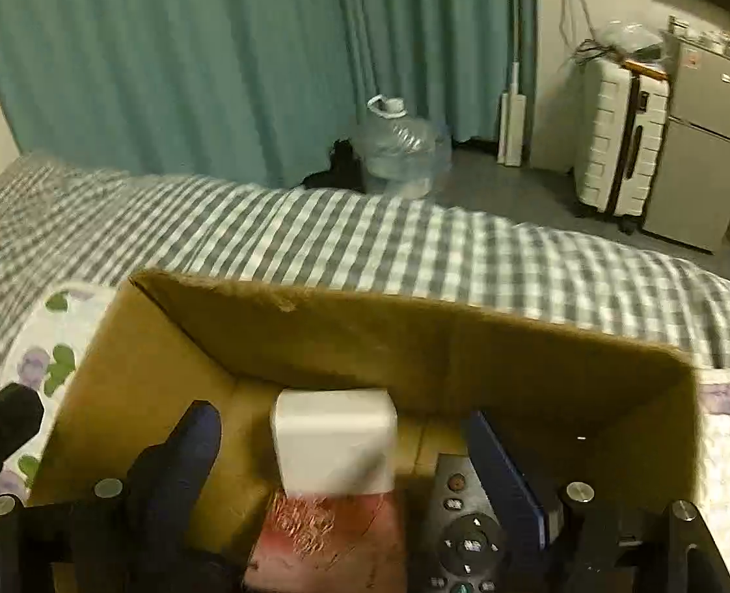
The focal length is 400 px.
### Tell me how far it is between the cardboard box located at (411, 333) and the remote located at (450, 587). Answer in m. A rough figure will do.
0.10 m

### Give me the range from the camera to the red packet located at (330, 541). Answer in m. A rough figure will do.
0.15 m

### Please tell me the depth of the point at (492, 19) as seen from the camera. Answer in m. A rough figure will do.
1.43 m

### Depth estimate for the remote located at (450, 587), please. Answer in m. A rough figure will do.
0.13 m

### Please tell me whether the white block located at (334, 441) or the cardboard box located at (411, 333) is farther from the camera.
the white block

### Taking depth into account, what's the distance between the white block located at (334, 441) and the red packet located at (330, 541), in m? A rough figure will do.
0.05 m

### how far away is the point at (120, 205) from the camera in this shot
Answer in m. A rough figure will do.
0.40 m

